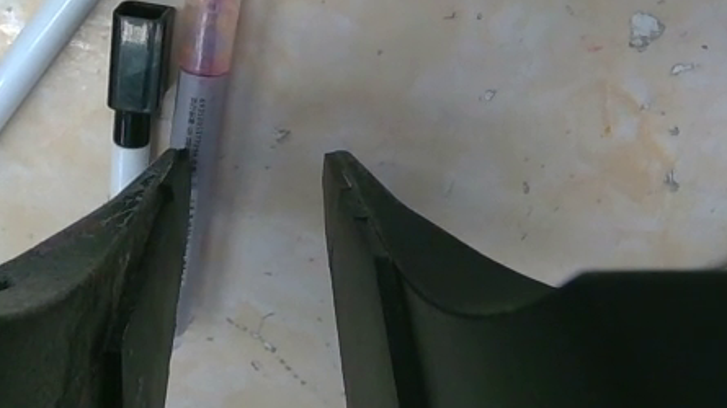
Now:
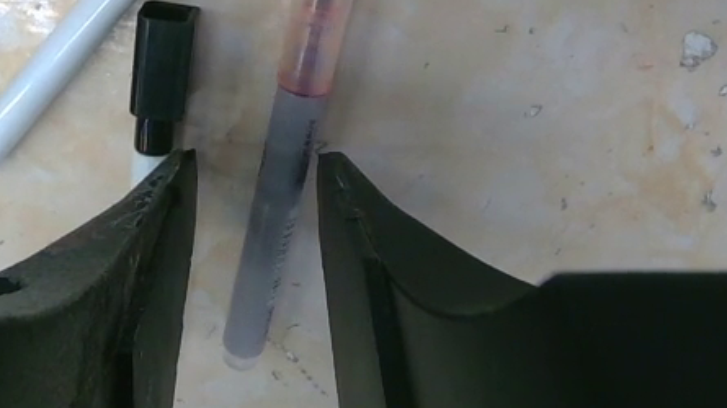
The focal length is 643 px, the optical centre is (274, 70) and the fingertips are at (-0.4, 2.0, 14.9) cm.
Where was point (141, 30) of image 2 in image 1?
[116, 29]
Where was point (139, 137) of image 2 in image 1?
[118, 132]
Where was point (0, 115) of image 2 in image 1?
out of view
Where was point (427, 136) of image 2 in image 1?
[385, 123]
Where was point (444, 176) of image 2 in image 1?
[405, 162]
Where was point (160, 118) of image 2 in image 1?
[137, 113]
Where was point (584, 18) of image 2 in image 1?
[530, 2]
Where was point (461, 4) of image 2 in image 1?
out of view
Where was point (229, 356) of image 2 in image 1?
[207, 346]
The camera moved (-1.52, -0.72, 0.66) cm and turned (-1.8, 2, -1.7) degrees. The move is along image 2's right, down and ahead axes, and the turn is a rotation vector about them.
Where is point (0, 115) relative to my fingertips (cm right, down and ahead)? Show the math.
Match in image 1: out of view, so can't triangulate
Depth: about 14.2 cm
Right of the camera = (x - centre x) * depth / focal length = (0 - 274) * 14.2 / 643 = -6.1 cm
Down from the camera = (y - centre y) * depth / focal length = (115 - 70) * 14.2 / 643 = 1.0 cm
Offset = (right, down, depth) - fingertips = (-6.1, 1.0, 14.2) - (-0.4, 2.0, 14.9) = (-5.7, -1.0, -0.7) cm
Between the fingers? no
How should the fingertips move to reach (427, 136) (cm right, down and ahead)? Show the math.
Match in image 1: (385, 123)
Lens distortion: small
Corrected for the turn = (385, 123) rotated by (1.8, -2, 1.7) degrees = (360, 105)
Shift in x = 360 - 427 = -67 px
Pixels from centre = 360 - 274 = 86 px
Depth = (focal length * move right - pixels from centre * move ahead) / shift = (643 * (-1.52) - 86 * 0.66) / (-67) = (-977.36 - 56.76) / (-67) = -1034.12 / (-67) = 15.4 cm
Right of the camera = (x - centre x) * depth / focal length = (427 - 274) * 15.4 / 643 = 3.7 cm
Down from the camera = (y - centre y) * depth / focal length = (136 - 70) * 15.4 / 643 = 1.6 cm
Offset = (right, down, depth) - fingertips = (3.7, 1.6, 15.4) - (-0.4, 2.0, 14.9) = (4.1, -0.4, 0.5) cm
Between the fingers? maybe
